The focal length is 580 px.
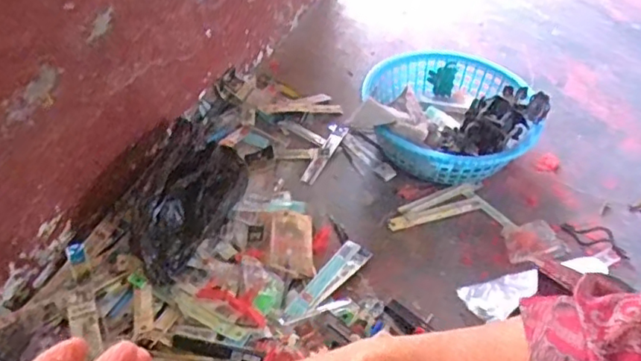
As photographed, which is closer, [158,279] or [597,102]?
[158,279]

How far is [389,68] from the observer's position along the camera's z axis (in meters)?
1.158

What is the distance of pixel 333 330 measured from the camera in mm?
812

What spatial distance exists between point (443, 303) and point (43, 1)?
0.699m

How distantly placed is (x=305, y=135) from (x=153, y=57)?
0.333 metres

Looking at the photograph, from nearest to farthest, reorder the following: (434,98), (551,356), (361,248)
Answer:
(551,356) < (361,248) < (434,98)

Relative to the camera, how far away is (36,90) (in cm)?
74.9

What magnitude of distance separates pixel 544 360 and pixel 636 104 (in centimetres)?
119.6

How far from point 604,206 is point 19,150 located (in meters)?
0.965

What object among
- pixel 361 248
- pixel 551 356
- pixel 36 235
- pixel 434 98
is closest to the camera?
pixel 551 356

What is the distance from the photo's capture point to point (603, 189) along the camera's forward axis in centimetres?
109.3

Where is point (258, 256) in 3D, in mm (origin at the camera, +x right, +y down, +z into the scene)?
(-97, 119, 907)

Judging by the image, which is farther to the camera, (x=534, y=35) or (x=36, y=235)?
(x=534, y=35)

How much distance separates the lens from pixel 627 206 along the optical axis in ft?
3.482

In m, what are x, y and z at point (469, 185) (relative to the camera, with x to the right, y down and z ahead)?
(0.268, 0.009, 1.045)

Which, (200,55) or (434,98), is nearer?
(200,55)

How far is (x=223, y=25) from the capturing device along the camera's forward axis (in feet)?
3.685

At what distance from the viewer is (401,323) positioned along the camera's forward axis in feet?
2.739

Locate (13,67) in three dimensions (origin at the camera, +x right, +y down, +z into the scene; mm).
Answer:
(-375, -138, 710)

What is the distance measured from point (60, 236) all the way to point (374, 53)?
0.816 metres

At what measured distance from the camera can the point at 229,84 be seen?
3.881ft

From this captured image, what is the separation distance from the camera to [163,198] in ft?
2.974

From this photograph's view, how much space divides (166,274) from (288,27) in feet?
2.492
